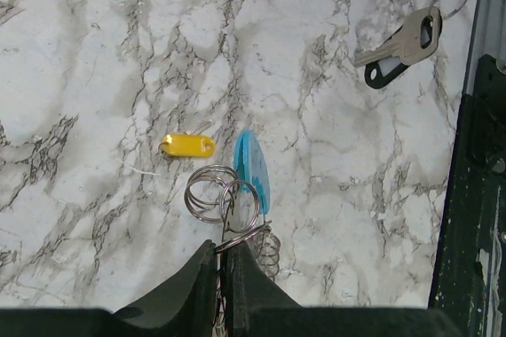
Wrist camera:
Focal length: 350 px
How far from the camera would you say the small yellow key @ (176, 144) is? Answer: 31.1 cm
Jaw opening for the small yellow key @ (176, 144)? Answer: 2.1 cm
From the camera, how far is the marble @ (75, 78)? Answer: 31.0 cm
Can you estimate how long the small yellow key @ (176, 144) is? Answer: 4.9 cm
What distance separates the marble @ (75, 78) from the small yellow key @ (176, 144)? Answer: 10.9 cm
